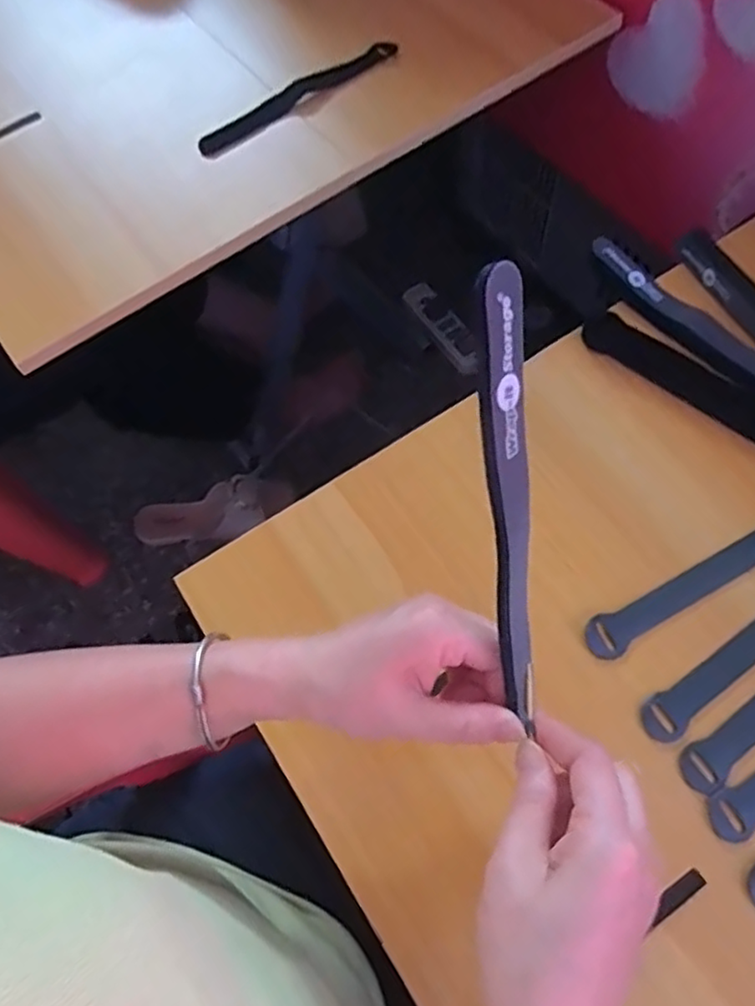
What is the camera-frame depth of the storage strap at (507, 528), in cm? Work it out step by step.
Edge pixels: (498, 262), (513, 713)
Actual size across the line of sight ≈ 17.6 cm
Size in pixels = √((513 - 498)² + (713 - 262)²) = 451 px
Focal length ≈ 650 px
Depth = focal length · actual size / size in pixels = 650 · 17.6 / 451 = 25.4 cm
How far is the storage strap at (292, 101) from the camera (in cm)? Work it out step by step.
Edge pixels: (199, 150), (391, 41)
Actual size across the line of sight ≈ 18.4 cm
Size in pixels = √((391 - 199)² + (150 - 41)²) = 221 px
Depth = focal length · actual size / size in pixels = 650 · 18.4 / 221 = 54.1 cm
